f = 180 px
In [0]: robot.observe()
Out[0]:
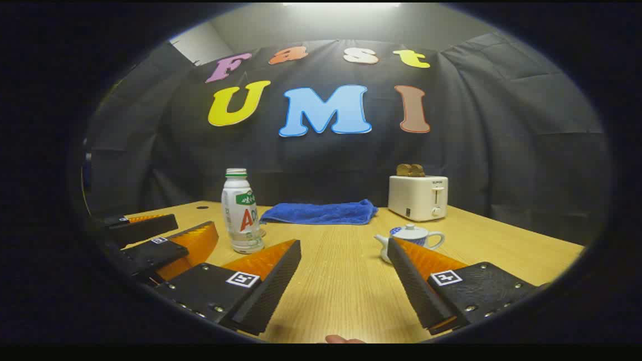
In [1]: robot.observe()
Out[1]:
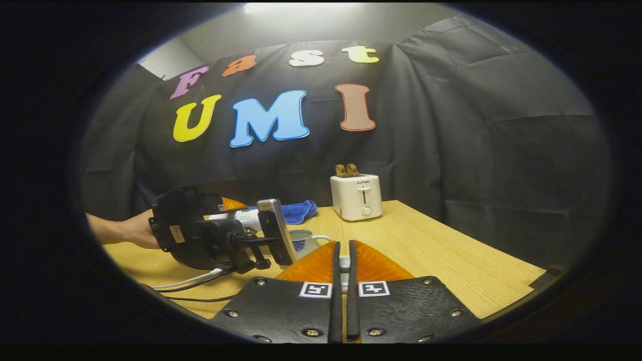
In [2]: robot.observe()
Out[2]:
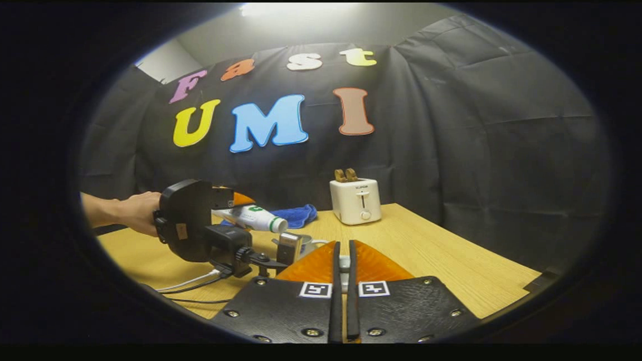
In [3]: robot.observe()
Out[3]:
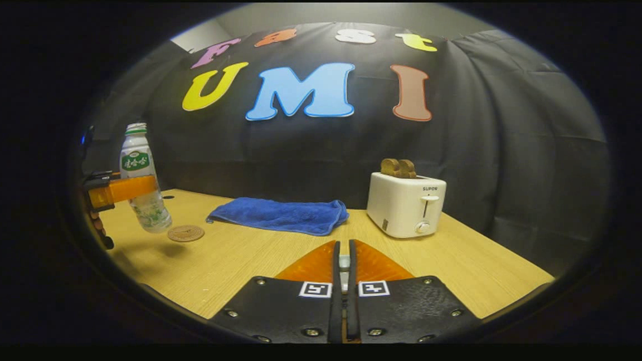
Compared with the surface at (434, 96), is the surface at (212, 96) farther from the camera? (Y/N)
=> Y
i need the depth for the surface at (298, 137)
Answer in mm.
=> I'd estimate 565 mm.
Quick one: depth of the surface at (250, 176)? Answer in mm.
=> Roughly 610 mm.
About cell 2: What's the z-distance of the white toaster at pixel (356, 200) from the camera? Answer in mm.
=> Roughly 501 mm.
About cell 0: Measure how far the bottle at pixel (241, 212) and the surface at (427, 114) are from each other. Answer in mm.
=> It's about 825 mm.
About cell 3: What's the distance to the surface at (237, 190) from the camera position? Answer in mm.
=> The depth is 627 mm.
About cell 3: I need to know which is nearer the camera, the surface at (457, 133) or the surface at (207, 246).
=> The surface at (207, 246), by the look of it.
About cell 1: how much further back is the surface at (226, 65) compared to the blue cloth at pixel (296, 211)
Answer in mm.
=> by 180 mm
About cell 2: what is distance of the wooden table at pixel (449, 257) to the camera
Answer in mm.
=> I'd estimate 227 mm.
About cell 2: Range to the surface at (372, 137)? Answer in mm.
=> About 736 mm.
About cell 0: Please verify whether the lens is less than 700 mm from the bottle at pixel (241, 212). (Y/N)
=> Y
